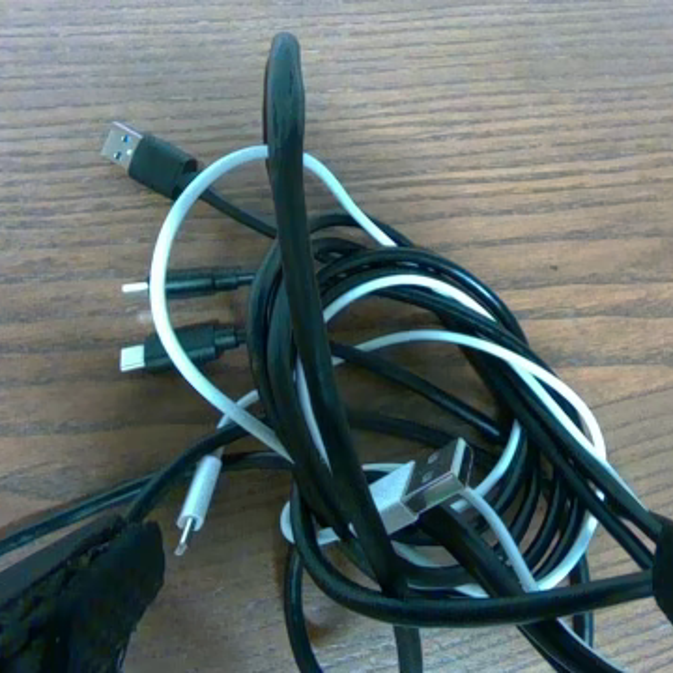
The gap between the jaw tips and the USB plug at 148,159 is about 15.1 centimeters.
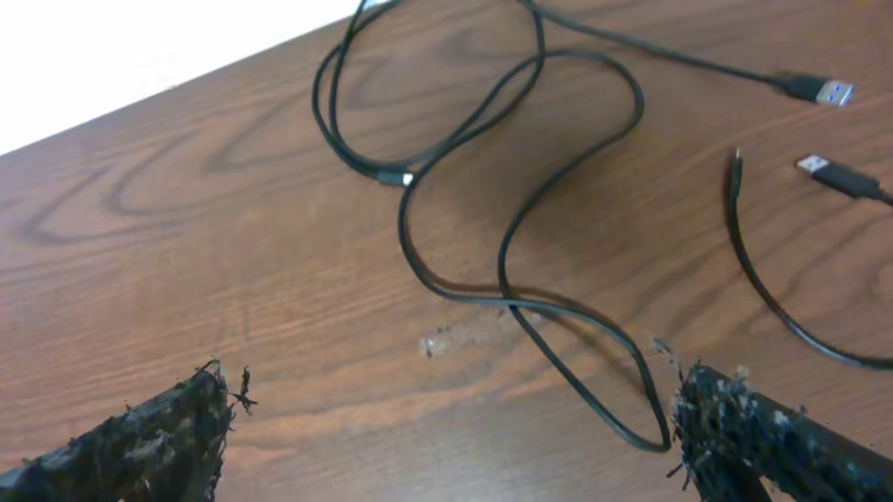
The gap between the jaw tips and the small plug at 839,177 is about 29.9 centimeters.
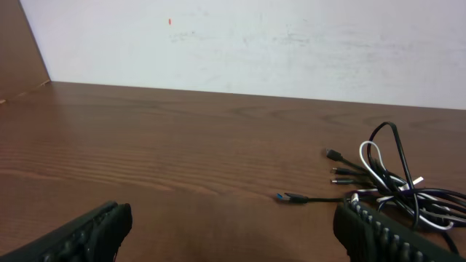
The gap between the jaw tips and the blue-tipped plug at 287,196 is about 23.9 centimeters.
